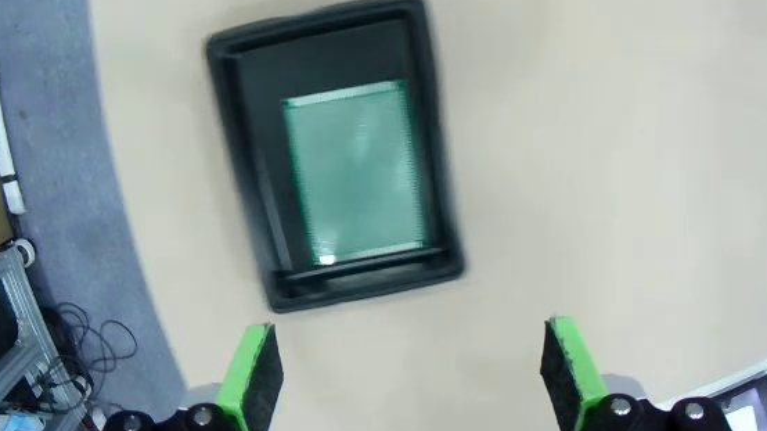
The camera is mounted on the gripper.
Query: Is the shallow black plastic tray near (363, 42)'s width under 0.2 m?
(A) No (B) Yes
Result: (B)
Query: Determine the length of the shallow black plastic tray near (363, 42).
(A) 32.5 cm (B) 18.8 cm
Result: (B)
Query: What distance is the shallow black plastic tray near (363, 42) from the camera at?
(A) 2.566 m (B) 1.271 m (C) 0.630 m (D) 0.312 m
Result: (D)
